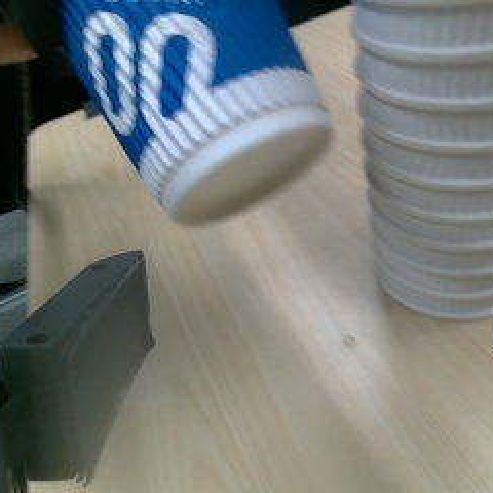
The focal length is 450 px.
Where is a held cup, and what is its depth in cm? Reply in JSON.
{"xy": [187, 97], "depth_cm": 10.9}
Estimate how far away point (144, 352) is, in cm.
9.5
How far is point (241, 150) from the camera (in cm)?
11.0
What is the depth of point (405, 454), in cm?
16.4
